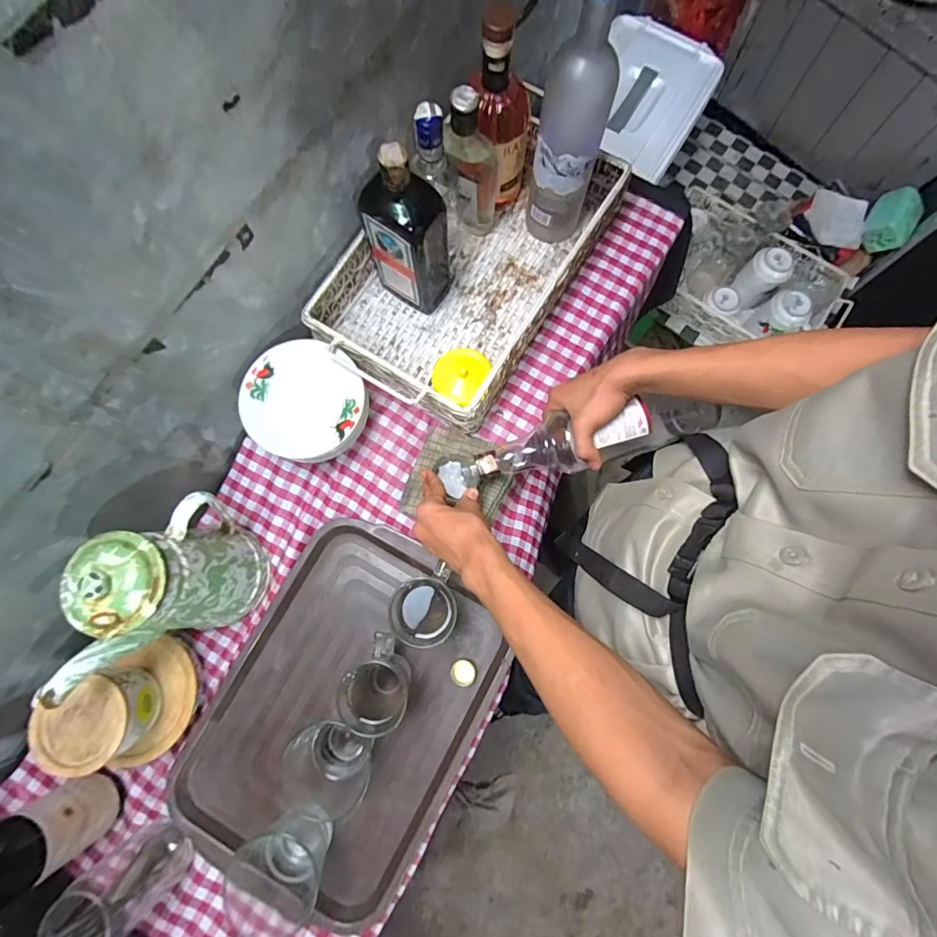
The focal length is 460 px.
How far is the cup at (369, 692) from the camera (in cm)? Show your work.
Edge pixels: (375, 633), (375, 739)
Physical size ≈ 12.5 cm
Apparent size = 739 − 633 = 106 px
Depth = focal length × physical size / apparent size = 460 × 12.5 / 106 = 54.2 cm
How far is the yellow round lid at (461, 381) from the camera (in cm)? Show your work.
Edge pixels: (474, 349), (444, 398)
Physical size ≈ 7.6 cm
Apparent size = √((474 − 444)² + (398 − 349)²) = 57 px
Depth = focal length × physical size / apparent size = 460 × 7.6 / 57 = 61.3 cm
